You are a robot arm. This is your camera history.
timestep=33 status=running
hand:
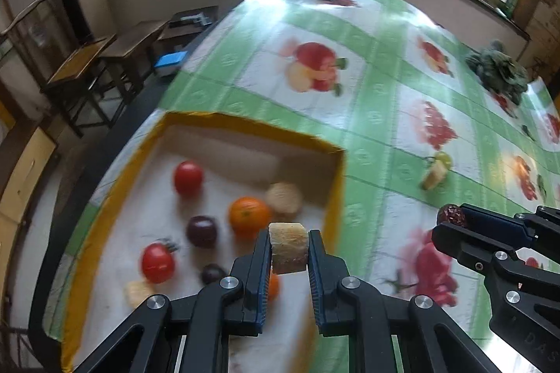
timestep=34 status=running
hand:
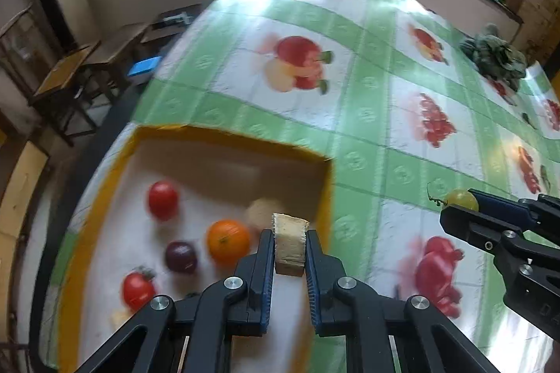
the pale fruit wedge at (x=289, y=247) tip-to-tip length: 1 inch
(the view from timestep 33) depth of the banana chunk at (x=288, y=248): 4 inches
